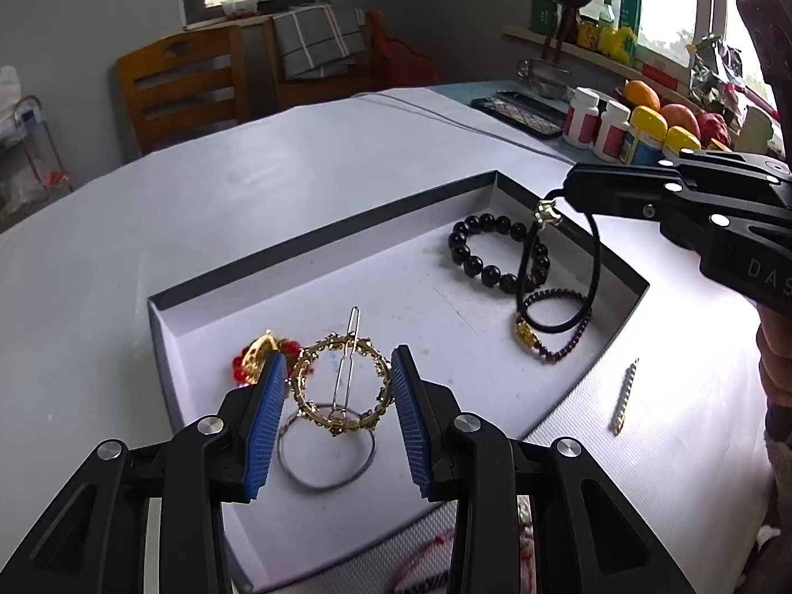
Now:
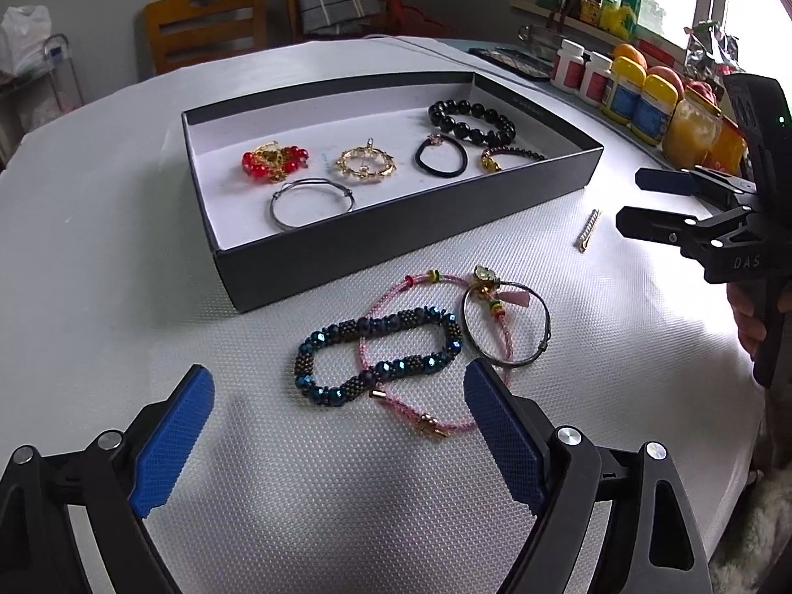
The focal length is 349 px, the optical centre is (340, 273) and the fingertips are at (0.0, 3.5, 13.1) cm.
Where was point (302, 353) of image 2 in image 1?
out of view
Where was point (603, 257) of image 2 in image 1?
[639, 440]
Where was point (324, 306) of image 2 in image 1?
[355, 578]
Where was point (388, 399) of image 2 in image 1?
out of view
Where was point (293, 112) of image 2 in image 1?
[284, 272]
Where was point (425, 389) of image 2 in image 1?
out of view
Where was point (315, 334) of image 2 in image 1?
out of view
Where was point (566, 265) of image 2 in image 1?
[600, 464]
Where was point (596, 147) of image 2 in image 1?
[641, 286]
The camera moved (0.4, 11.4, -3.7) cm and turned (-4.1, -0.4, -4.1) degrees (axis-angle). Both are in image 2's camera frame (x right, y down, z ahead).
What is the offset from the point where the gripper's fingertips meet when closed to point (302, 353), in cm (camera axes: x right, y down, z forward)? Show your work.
Match in image 1: out of view, so can't triangulate
Estimated depth ~ 14.0 cm
Right of the camera = (x - centre x) * depth / focal length = (302 - 340) * 14.0 / 349 = -1.5 cm
Down from the camera = (y - centre y) * depth / focal length = (353 - 273) * 14.0 / 349 = 3.2 cm
From the fingertips = (right, down, depth) - fingertips = (-1.5, 3.2, 14.0) - (0.0, 3.5, 13.1) = (-1.5, -0.3, 0.9) cm
Would closing now pinch that exact spot? maybe
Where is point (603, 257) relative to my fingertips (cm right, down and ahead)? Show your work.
Match in image 1: (639, 440)
Lens distortion: too large to triangulate
Estimated depth ~ 18.6 cm
Right of the camera ~ 17.8 cm
Down from the camera ~ -1.1 cm
From the fingertips = (right, down, depth) - fingertips = (17.8, -1.1, 18.6) - (0.0, 3.5, 13.1) = (17.8, -4.6, 5.5) cm
Would closing now pinch that exact spot? no
